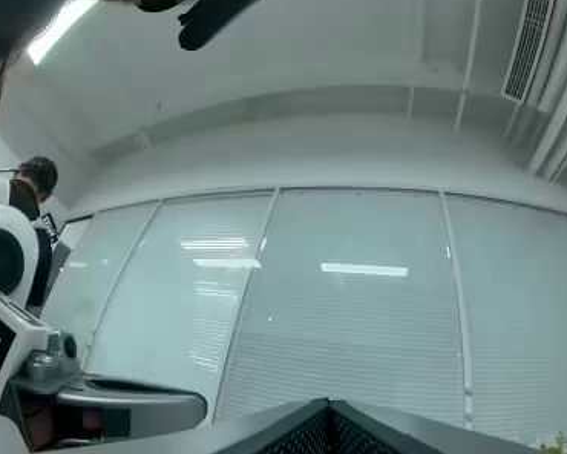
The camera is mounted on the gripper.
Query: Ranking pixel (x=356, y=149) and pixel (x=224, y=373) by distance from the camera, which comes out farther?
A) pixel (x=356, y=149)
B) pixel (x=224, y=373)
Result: A
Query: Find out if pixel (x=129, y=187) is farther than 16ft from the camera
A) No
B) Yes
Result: A
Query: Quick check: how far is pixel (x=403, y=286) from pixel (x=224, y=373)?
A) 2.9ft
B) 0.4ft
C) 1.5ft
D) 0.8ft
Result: A
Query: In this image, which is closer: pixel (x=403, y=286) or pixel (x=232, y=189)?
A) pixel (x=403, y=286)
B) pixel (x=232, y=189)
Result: A
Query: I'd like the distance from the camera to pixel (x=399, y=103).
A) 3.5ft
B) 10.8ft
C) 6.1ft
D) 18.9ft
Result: C
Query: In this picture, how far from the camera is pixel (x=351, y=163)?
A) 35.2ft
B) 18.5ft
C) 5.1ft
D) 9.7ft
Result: C
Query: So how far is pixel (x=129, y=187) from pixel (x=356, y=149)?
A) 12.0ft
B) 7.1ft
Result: B
